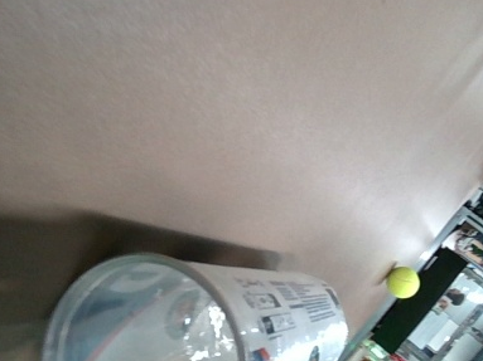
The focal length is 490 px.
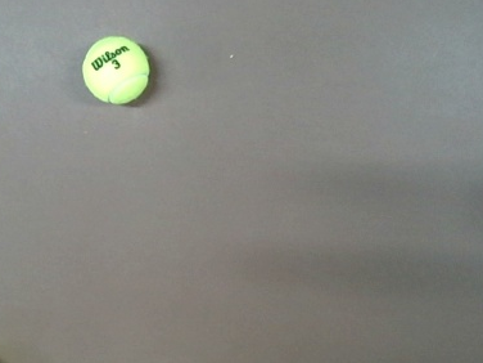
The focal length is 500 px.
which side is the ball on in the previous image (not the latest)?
right
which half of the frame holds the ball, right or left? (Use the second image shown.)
left
